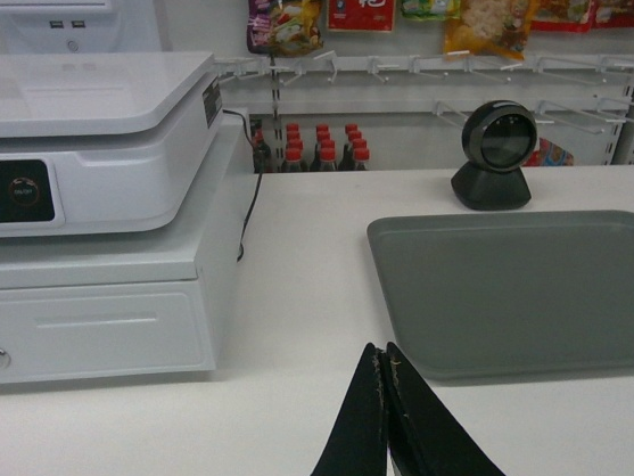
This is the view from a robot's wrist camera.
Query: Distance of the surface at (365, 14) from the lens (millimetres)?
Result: 1023 millimetres.
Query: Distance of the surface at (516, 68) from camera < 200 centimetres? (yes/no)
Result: yes
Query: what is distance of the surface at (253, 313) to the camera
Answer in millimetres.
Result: Roughly 424 millimetres.
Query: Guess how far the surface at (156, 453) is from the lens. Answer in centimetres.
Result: Approximately 29.4 centimetres.
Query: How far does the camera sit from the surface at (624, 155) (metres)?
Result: It's about 1.225 metres away.
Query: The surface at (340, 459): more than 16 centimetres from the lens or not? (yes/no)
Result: no
